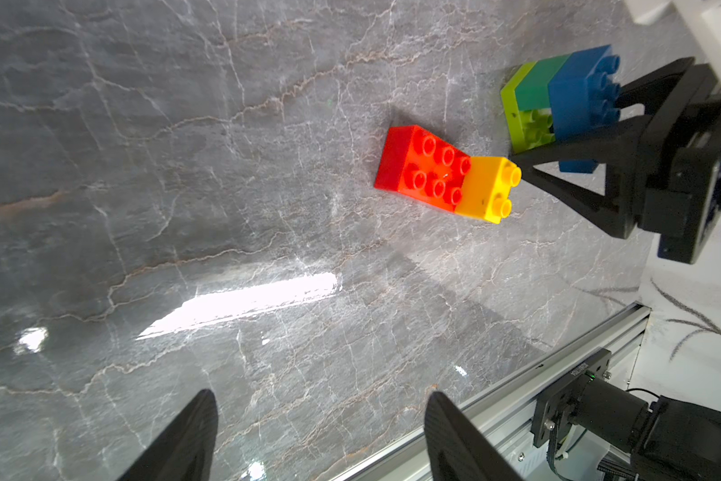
Q1. How much do the fingers need to go left or right to get in line with the blue brick at (x=582, y=89) (millimeters)?
A1. 158 to the right

Q2. In the gripper's frame of reference, is the blue brick at (x=582, y=89) up or down from the jaws' axis, and how much (millimeters)?
A2. 82 up

Q3. What's the depth to the blue brick at (x=582, y=89) (millimeters)?
A3. 178

